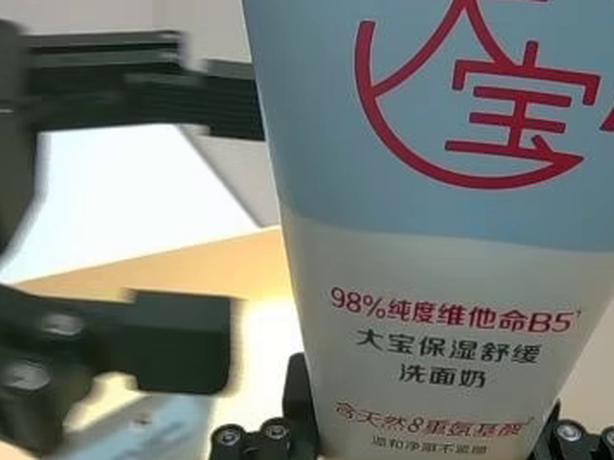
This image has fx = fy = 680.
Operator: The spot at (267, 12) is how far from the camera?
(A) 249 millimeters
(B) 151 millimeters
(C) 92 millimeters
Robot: (C)
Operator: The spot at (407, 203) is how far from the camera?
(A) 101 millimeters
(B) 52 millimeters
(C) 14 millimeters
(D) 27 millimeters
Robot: (A)
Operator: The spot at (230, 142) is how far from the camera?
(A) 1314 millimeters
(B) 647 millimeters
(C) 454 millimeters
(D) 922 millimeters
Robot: (B)
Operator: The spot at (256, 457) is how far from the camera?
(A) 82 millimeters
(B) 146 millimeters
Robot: (B)
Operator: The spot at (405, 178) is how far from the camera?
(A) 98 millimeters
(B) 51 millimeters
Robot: (A)
